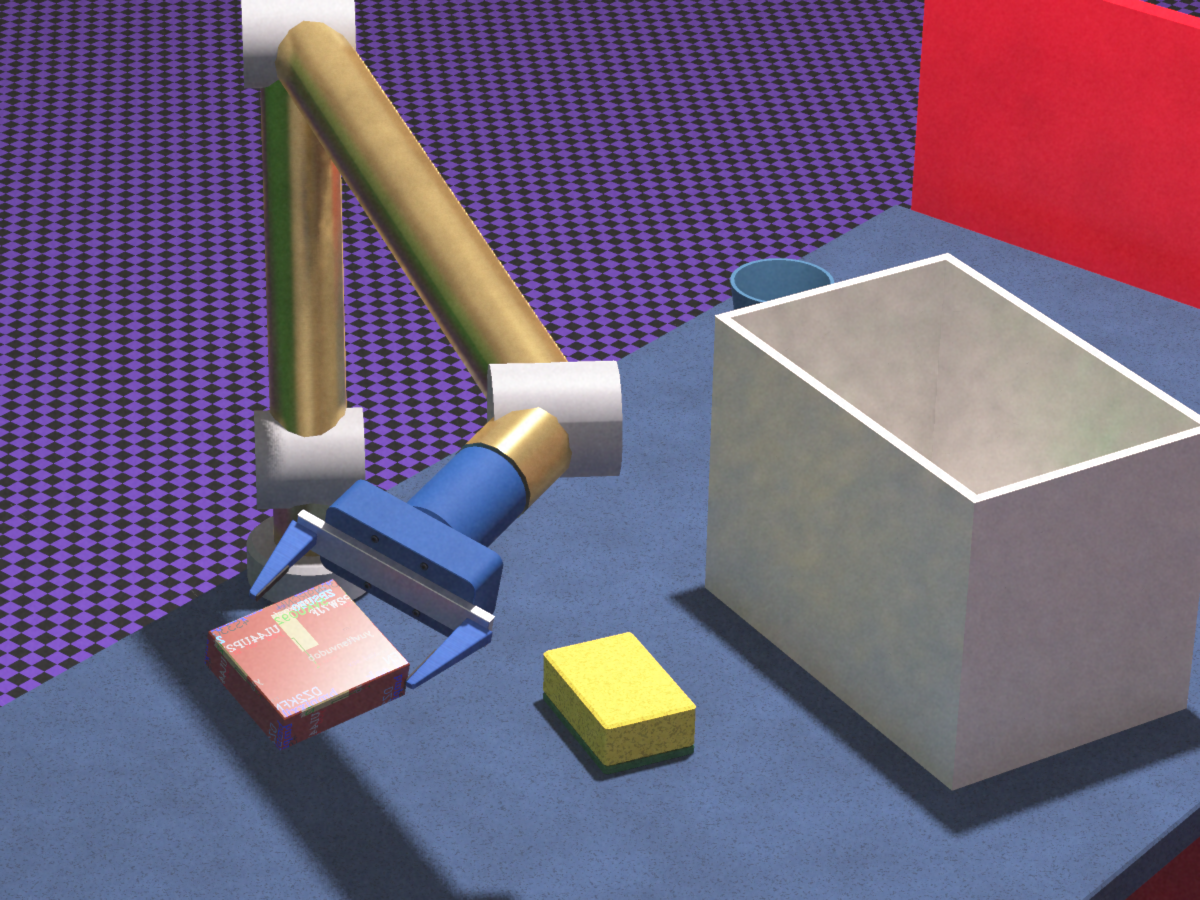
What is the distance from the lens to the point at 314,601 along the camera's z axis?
209.4cm

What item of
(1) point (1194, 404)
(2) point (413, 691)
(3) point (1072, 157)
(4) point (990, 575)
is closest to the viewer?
(4) point (990, 575)

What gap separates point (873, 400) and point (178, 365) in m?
1.865

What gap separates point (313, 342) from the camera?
259.4 centimetres

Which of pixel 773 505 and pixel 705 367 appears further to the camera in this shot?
pixel 705 367

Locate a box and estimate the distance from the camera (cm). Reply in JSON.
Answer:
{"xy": [306, 664], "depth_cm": 205.8}

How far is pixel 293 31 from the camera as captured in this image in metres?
2.526

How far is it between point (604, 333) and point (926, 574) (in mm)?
2102

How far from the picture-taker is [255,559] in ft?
8.705

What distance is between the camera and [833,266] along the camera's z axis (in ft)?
10.350

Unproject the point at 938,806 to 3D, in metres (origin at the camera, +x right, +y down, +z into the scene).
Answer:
(0.223, 0.235, 2.454)

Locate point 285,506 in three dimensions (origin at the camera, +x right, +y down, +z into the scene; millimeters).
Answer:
(-222, 40, 2632)

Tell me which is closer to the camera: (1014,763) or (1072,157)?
(1014,763)

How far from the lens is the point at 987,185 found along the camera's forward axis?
127.82 inches

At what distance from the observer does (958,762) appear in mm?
2461

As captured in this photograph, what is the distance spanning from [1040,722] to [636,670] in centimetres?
27.3

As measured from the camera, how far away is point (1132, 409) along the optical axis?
252.1 cm

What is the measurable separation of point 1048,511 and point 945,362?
0.319 metres
